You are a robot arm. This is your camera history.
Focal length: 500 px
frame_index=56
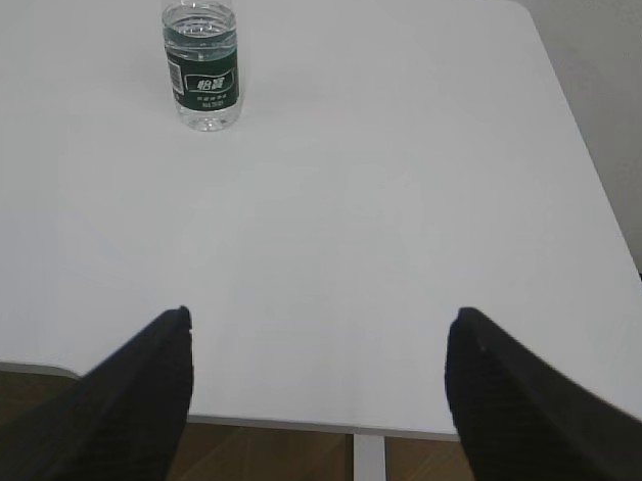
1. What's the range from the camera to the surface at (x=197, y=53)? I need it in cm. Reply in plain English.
The surface at (x=197, y=53) has a depth from the camera of 42.0 cm.
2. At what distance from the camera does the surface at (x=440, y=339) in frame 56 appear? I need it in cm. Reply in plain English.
Seen from the camera, the surface at (x=440, y=339) in frame 56 lies at a depth of 38.1 cm.
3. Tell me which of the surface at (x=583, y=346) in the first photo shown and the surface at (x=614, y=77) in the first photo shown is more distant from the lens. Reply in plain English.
Of the pair the surface at (x=583, y=346) in the first photo shown and the surface at (x=614, y=77) in the first photo shown, the one farther out is the surface at (x=614, y=77) in the first photo shown.
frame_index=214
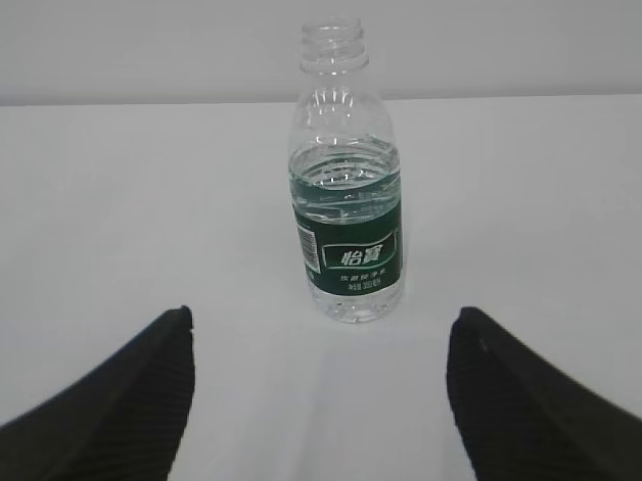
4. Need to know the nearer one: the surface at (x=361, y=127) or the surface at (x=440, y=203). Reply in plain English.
For the surface at (x=361, y=127) versus the surface at (x=440, y=203), closer to the camera is the surface at (x=361, y=127).
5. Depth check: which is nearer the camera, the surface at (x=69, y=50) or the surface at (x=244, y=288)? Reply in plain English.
Of the surface at (x=69, y=50) and the surface at (x=244, y=288), the shallower in depth is the surface at (x=244, y=288).
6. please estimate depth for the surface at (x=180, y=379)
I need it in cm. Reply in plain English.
The camera is separated from the surface at (x=180, y=379) by 10.7 cm.
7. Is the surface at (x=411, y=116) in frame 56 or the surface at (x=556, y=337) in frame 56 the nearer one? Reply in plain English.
Between the surface at (x=411, y=116) in frame 56 and the surface at (x=556, y=337) in frame 56, the one that comes first in depth is the surface at (x=556, y=337) in frame 56.
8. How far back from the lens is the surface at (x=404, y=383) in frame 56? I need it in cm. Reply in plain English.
The surface at (x=404, y=383) in frame 56 has a depth from the camera of 35.7 cm.
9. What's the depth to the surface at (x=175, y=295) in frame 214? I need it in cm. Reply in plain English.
The camera sees the surface at (x=175, y=295) in frame 214 at a depth of 35.6 cm.
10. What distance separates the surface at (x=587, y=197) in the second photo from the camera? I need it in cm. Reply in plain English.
From the lens, the surface at (x=587, y=197) in the second photo is about 38.7 cm away.
